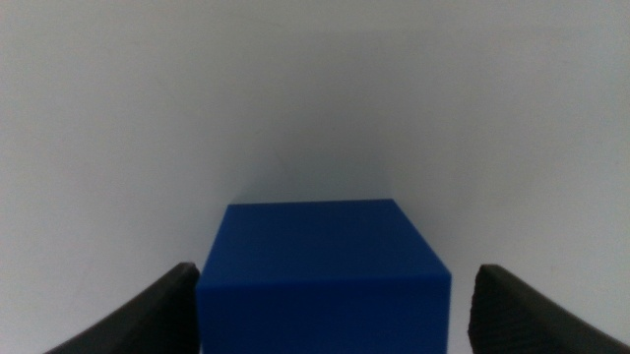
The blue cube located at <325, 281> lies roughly 22 millimetres from the fingertips.
